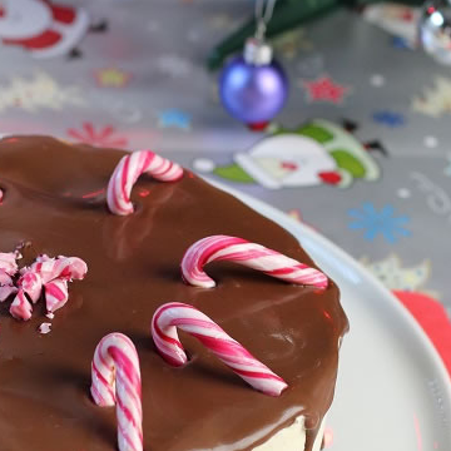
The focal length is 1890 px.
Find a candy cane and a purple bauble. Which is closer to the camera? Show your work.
Candy cane: at (247, 259), depth ≈ 77.4 cm
Purple bauble: at (253, 85), depth ≈ 100.0 cm
Comparison: 77.4 < 100.0
Answer: candy cane
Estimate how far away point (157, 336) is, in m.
0.735
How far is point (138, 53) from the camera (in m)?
1.084
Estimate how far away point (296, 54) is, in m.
1.103
